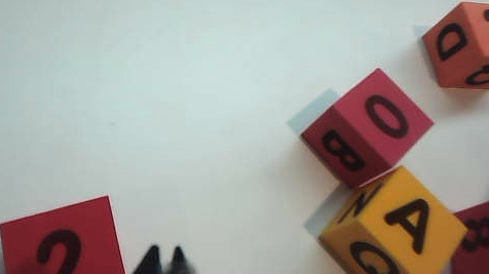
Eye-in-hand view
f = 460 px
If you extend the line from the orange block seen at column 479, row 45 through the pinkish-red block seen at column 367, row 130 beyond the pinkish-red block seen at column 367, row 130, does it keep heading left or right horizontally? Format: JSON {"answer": "left"}
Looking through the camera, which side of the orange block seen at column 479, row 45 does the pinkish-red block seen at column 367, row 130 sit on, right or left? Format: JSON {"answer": "left"}
